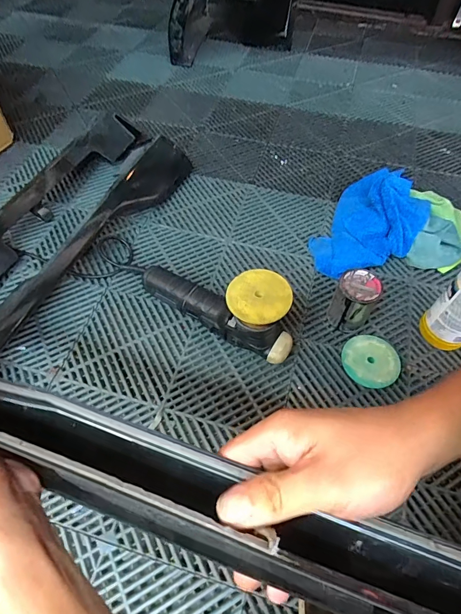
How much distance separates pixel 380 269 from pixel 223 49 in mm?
1030

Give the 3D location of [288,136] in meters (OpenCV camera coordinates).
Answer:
(0.161, -0.473, 1.055)

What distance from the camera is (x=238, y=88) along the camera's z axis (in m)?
1.166

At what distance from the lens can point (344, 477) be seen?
0.197 m

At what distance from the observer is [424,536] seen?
0.671 feet

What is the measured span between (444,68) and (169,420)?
1.384 m

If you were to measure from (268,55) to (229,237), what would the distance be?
845mm

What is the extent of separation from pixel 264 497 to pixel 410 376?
0.555 m

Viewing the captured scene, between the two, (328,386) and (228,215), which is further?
(228,215)

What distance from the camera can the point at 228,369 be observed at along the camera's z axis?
67.4 cm

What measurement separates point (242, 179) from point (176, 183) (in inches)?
6.46

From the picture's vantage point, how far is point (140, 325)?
72.3cm

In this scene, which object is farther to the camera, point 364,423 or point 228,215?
point 228,215

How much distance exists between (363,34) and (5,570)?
67.44 inches

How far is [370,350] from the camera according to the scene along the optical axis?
2.190ft

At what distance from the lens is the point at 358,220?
2.719ft

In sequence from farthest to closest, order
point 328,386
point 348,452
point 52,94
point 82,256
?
1. point 52,94
2. point 82,256
3. point 328,386
4. point 348,452

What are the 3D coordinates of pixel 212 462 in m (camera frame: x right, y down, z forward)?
(-0.011, 0.096, 0.235)

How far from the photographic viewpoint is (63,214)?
87.8 cm

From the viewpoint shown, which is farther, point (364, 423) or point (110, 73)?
point (110, 73)

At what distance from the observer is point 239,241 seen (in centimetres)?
84.1

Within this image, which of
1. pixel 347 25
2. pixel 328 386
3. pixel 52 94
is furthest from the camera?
pixel 347 25

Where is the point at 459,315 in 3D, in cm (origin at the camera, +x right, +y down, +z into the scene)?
(36.8, 1.3, 60.9)
